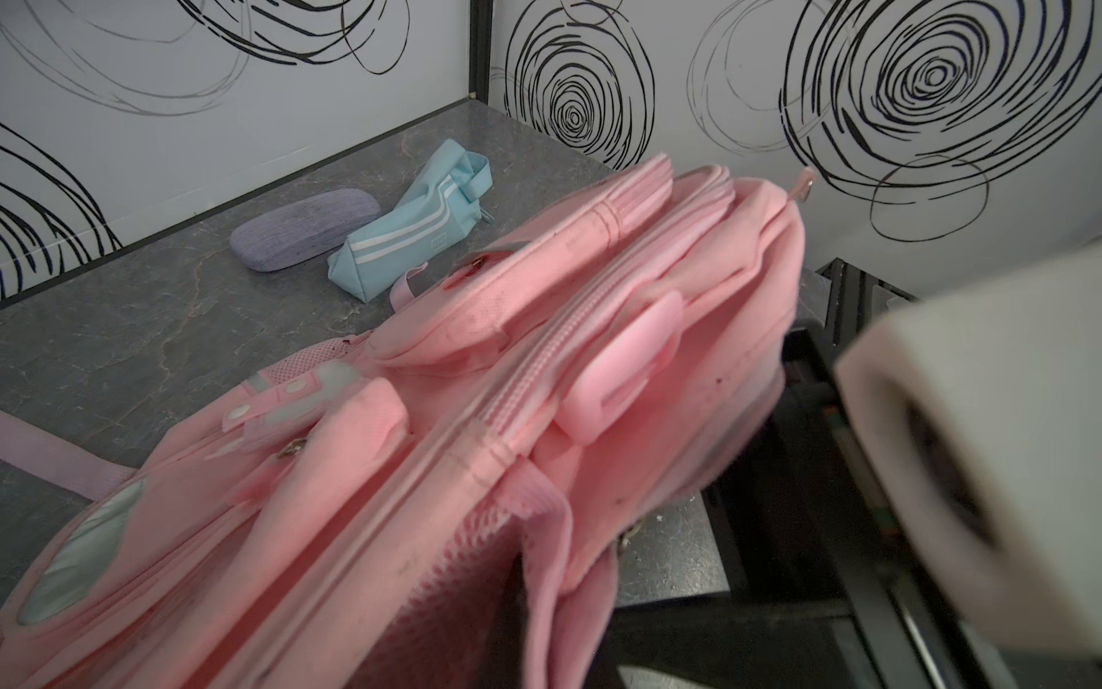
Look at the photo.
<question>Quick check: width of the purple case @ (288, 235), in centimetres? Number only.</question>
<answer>6.2</answer>
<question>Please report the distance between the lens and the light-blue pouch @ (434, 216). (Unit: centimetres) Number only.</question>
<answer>44.1</answer>
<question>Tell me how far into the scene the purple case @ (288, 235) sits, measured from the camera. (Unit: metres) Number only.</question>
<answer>0.412</answer>
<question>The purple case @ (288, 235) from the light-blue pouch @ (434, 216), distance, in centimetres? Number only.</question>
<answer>15.3</answer>
